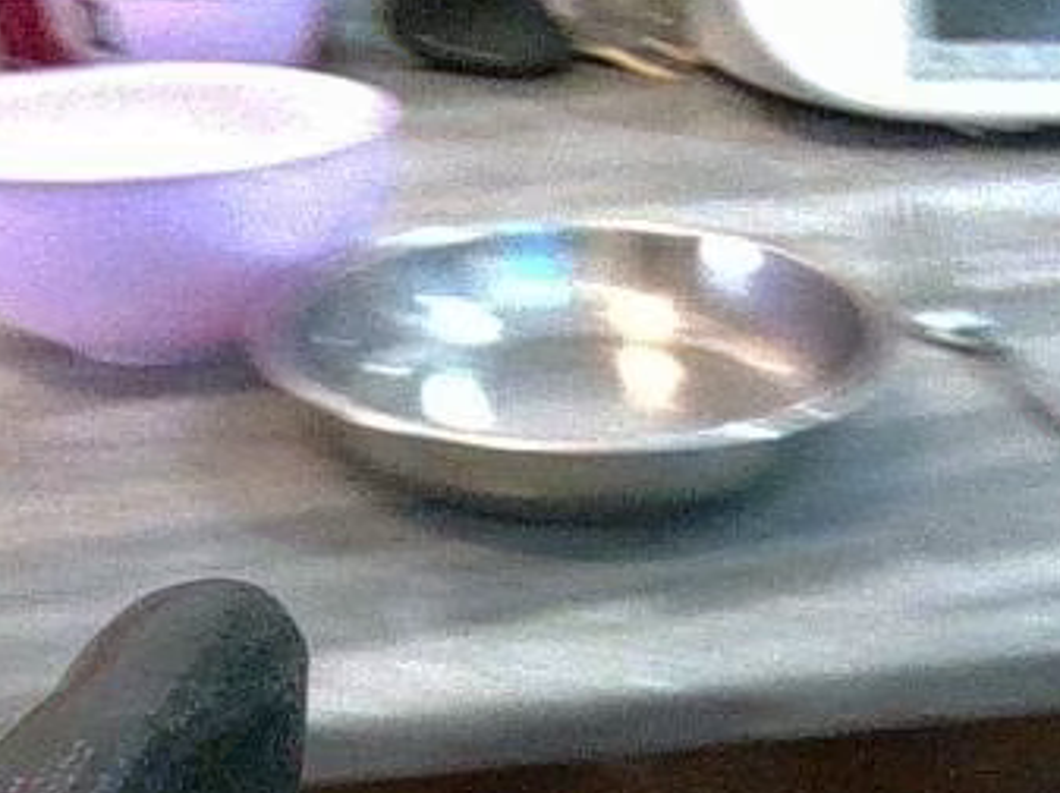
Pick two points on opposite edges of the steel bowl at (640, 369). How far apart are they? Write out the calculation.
Real size ≈ 15.2 cm
Edges: (262, 369), (882, 369)
Apparent size = 882 - 262 = 620 px
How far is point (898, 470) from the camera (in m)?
0.328
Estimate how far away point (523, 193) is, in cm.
53.4
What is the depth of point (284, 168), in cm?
32.9
